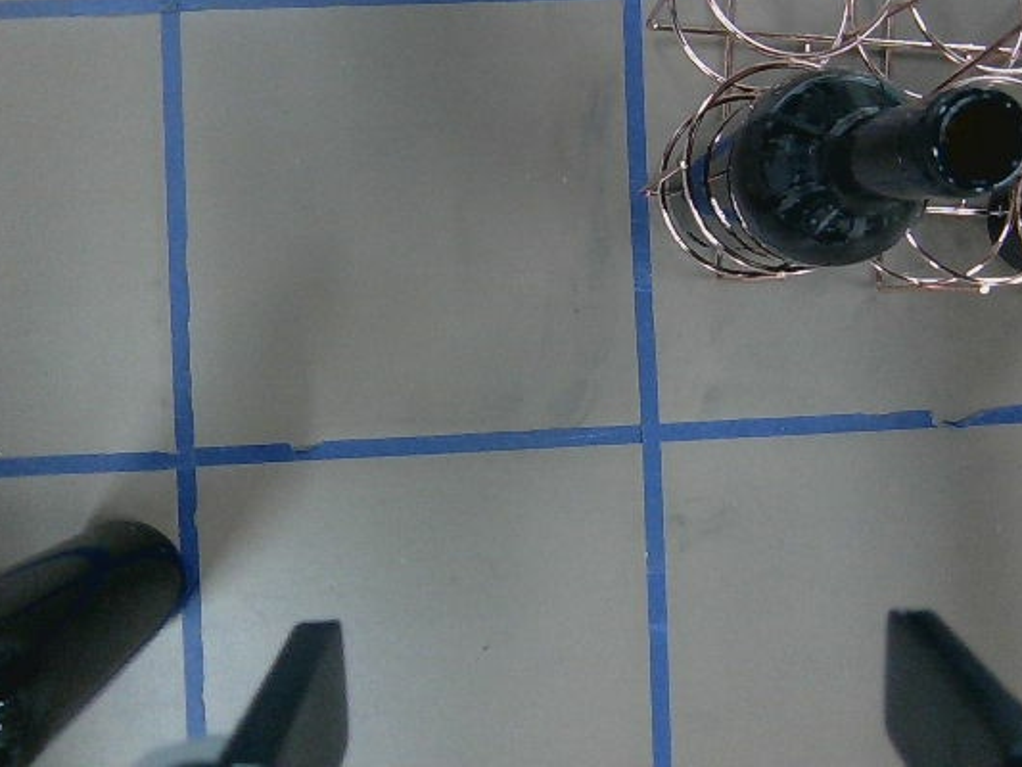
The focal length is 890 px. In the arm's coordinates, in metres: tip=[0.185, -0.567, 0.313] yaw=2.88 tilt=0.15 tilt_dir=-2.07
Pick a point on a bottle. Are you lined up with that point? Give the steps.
Bottle: pixel (835, 163)
Spot straight below the gripper: (547, 450)
Gap right in the image ≈ 0.087 m
Gap up in the image ≈ 0.109 m
Image right, in the arm's axes = (cos(yaw), sin(yaw)) = (cos(2.88), sin(2.88)) = (-0.966, 0.259)
Image up, in the arm's axes = (-sin(yaw), cos(yaw)) = (-0.259, -0.966)
Move = gap right × image right + gap up × image up = 0.087 × (-0.966, 0.259) + 0.109 × (-0.259, -0.966) = (-0.112, -0.083) m
Goal = tip + move = (0.185, -0.567) + (-0.112, -0.083) = (0.073, -0.650) m
Length of the move = √((-0.112)² + (-0.083)²) = 0.139 m
Lined up (within 0.02 m)? 0.139 ≥ 0.02, so no
